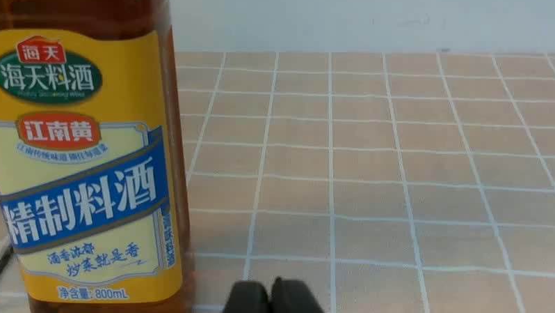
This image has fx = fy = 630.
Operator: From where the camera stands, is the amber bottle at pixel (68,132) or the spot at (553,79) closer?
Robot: amber bottle at pixel (68,132)
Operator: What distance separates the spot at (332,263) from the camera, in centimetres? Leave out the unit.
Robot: 35.7
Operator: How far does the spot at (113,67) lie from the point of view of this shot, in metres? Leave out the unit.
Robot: 0.214
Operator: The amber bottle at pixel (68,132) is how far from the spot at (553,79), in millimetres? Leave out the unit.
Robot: 441
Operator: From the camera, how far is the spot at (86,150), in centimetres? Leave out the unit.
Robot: 23.3
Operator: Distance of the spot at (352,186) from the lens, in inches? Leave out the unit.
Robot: 16.4
